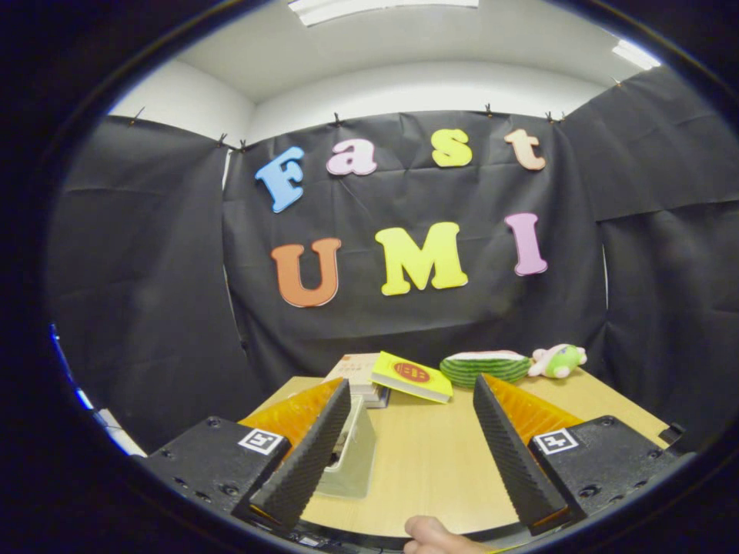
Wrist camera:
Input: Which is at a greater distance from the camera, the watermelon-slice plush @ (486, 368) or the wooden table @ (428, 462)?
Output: Farther: the watermelon-slice plush
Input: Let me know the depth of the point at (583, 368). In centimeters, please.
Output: I'd estimate 78.2 cm.
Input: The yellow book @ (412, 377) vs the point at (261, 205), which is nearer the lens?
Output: The nearer one is the yellow book @ (412, 377).
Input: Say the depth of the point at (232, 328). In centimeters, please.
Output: 110.9 cm, roughly.
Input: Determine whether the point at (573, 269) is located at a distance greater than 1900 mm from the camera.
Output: nope
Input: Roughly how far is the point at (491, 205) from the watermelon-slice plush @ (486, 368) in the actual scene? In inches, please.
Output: Close to 30.5 in.
